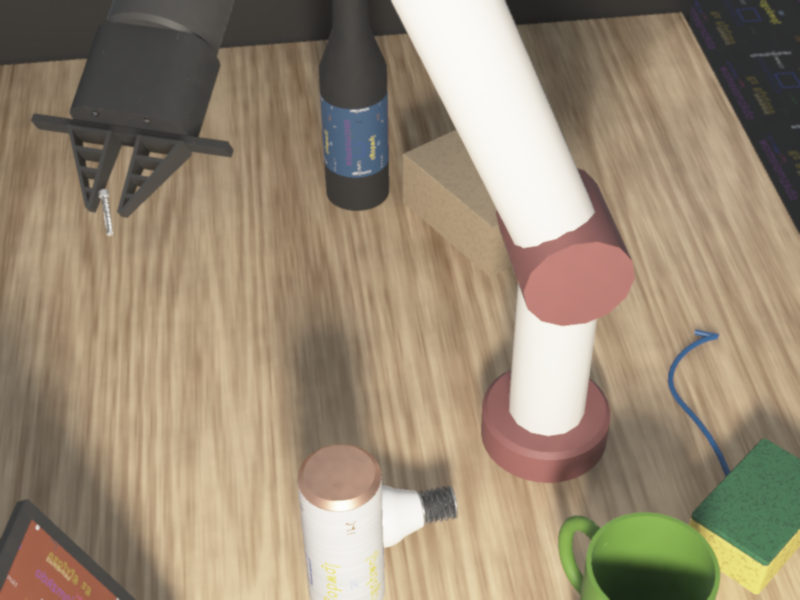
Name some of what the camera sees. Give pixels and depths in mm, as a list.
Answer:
- box (455, 200): 1133 mm
- can (342, 524): 810 mm

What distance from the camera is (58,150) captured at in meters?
1.28

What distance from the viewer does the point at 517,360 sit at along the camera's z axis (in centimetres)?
93.6

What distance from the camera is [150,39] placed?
79.4cm

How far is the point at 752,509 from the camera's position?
90.9 centimetres

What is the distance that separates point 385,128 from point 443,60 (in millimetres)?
440

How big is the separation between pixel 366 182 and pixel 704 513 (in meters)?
0.45

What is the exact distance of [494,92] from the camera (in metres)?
0.74

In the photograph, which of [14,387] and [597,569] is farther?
[14,387]

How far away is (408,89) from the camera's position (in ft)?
4.42

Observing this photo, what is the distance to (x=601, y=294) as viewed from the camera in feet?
2.80

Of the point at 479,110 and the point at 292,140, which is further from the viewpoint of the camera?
the point at 292,140

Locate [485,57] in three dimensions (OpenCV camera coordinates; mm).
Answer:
(48, -135, 725)

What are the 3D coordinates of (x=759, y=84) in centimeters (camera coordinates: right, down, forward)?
(74.3, -44.6, 269.1)

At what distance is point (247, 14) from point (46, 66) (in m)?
0.22

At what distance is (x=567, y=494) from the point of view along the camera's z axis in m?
0.97

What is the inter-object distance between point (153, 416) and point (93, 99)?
0.32 m

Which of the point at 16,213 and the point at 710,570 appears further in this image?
the point at 16,213
